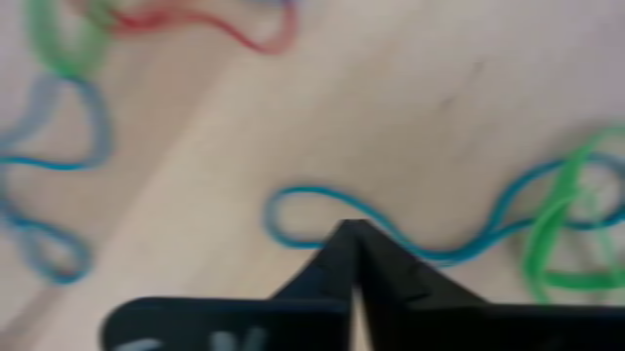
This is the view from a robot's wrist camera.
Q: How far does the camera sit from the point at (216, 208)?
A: 14.6 cm
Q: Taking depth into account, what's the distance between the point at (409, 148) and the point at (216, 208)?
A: 9.0 cm
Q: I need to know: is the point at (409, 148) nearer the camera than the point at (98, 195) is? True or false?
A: true
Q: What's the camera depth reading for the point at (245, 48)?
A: 12.7 cm
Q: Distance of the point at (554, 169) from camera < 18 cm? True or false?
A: true
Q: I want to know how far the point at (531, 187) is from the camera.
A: 12.4 cm
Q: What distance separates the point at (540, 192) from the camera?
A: 12.4 cm
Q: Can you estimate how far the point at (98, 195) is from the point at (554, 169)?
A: 20.2 cm
